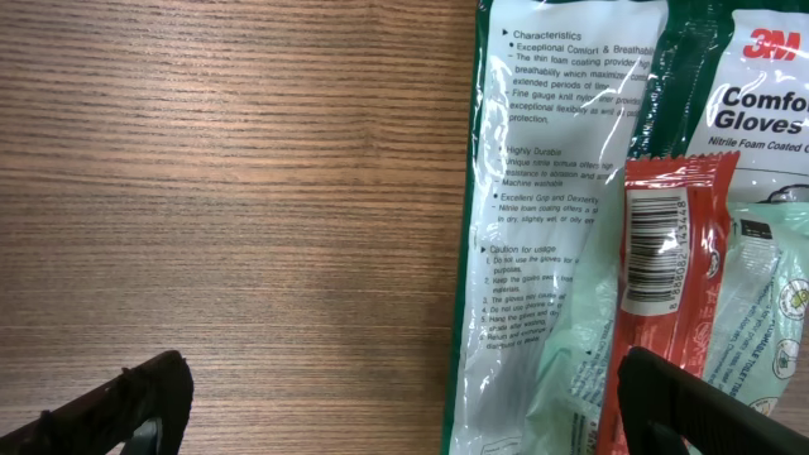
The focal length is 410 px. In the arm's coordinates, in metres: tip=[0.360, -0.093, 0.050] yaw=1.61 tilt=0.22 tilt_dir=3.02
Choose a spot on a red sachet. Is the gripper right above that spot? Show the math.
Red sachet: pixel (678, 216)
Spot straight below the gripper: (397, 283)
Offset right in the image ≈ 0.066 m
Offset up in the image ≈ 0.035 m
Image right, in the arm's axes = (cos(yaw), sin(yaw)) = (cos(1.61), sin(1.61)) = (-0.039, 0.999)
Image up, in the arm's axes = (-sin(yaw), cos(yaw)) = (-0.999, -0.039)
Move = offset right × image right + offset up × image up = 0.066 × (-0.039, 0.999) + 0.035 × (-0.999, -0.039) = (-0.038, 0.065) m
New position = tip + move = (0.360, -0.093) + (-0.038, 0.065) = (0.322, -0.028) m
Length of the move = √((-0.038)² + 0.065²) = 0.075 m
Lined up (within 0.02 m)? 0.075 ≥ 0.02, so no
